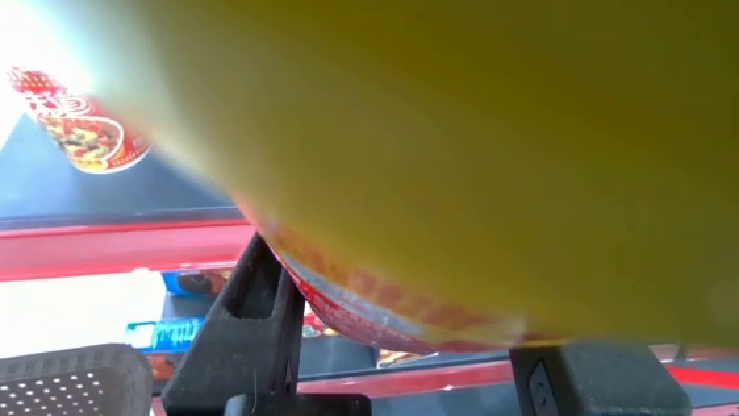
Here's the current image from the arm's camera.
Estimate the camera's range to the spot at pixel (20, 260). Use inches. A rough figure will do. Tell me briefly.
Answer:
Looks like 12 inches.
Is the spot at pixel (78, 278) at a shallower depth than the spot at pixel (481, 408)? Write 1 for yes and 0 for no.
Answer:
1
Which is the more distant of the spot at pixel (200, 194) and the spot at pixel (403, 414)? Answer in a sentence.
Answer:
The spot at pixel (403, 414) lies farther out.
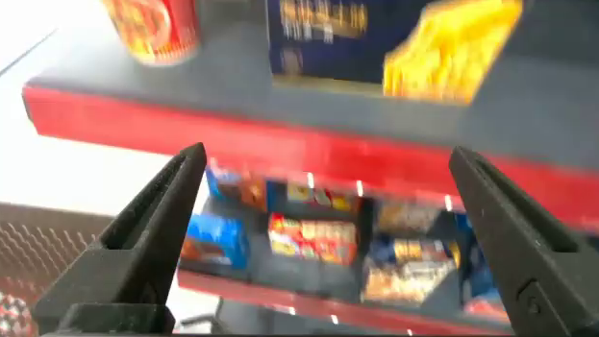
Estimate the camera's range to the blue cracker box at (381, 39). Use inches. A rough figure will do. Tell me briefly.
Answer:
Looks like 9 inches.
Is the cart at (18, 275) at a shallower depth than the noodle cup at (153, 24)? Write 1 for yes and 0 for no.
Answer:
0
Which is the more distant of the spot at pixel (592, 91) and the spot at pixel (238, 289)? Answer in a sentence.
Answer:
The spot at pixel (238, 289) lies farther out.
